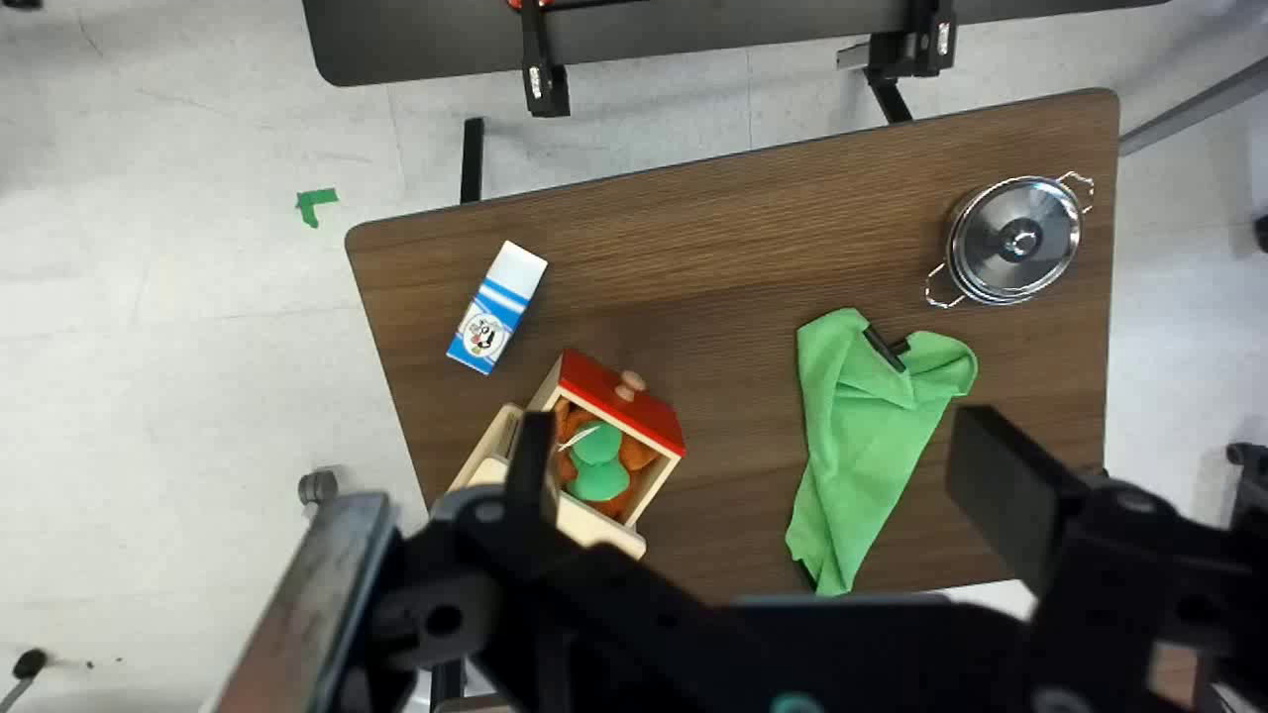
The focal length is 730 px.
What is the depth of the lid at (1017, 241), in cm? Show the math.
True span: about 9.5 cm
Edges: (983, 190), (1047, 285)
Span in pixels = sqrt((1047 - 983)^2 + (285 - 190)^2) = 115 px
Distance from the camera = focal length * true span / span in pixels = 730 * 9.5 / 115 = 60.3 cm
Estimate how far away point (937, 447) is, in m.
0.67
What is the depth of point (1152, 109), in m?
1.24
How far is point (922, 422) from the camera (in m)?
0.64
